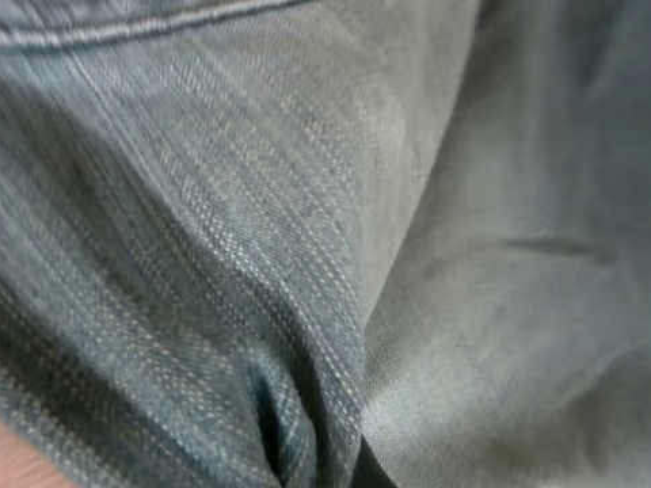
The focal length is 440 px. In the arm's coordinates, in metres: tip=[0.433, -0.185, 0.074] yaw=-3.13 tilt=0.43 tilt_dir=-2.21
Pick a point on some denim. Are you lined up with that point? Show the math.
Denim: at (221, 285)
Where the gripper would land: (247, 321)
Gap right in the picture ~ -0.009 m
Gap up in the picture ~ 0.013 m
Picture right, in the arm's axes = (cos(yaw), sin(yaw)) = (cos(-3.13), sin(-3.13)) = (-1.000, -0.012)
Picture up, in the arm's axes = (-sin(yaw), cos(yaw)) = (0.012, -1.000)
Move = gap right * picture right + gap up * picture up = -0.009 * (-1.000, -0.012) + 0.013 * (0.012, -1.000) = (0.009, -0.013) m
Goal = tip + move = (0.433, -0.185) + (0.009, -0.013) = (0.442, -0.198) m
Distance to move = sqrt(0.009**2 + (-0.013)**2) = 0.016 m
Lined up (within 0.02 m)? 0.016 < 0.02, so yes
